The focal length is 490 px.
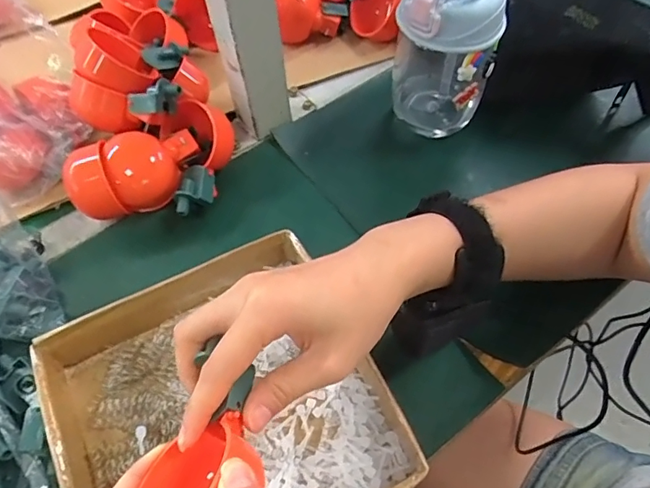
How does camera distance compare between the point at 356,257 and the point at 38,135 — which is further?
the point at 38,135

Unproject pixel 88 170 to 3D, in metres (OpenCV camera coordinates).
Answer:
(-0.185, -0.057, 0.388)

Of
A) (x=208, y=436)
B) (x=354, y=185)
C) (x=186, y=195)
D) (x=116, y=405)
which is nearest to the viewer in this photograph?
(x=208, y=436)

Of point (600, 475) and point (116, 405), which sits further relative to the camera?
point (600, 475)

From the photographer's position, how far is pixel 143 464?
0.24 metres

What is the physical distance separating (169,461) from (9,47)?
544 mm

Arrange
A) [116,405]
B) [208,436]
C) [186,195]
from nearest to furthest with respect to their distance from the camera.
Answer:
[208,436] → [116,405] → [186,195]

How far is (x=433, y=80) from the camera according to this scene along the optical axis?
0.48 meters

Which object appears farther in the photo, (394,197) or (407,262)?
(394,197)

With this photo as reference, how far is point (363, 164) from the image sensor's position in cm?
45.6

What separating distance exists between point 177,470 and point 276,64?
12.54 inches

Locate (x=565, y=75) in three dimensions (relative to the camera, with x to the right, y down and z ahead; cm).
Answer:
(21.5, -15.0, 44.4)

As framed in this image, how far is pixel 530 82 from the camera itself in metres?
0.46

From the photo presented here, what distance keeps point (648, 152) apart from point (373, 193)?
0.26 metres

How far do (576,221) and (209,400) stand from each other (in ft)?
0.81

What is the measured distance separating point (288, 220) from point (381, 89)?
16.5cm

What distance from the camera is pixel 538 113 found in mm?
505

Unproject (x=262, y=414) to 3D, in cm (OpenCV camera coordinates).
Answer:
(-3.1, 8.6, 24.2)

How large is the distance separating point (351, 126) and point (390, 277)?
25.8 centimetres

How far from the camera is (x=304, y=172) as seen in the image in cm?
45.2

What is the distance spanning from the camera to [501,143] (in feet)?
1.54

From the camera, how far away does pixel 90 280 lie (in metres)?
0.41

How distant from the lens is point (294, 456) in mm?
302
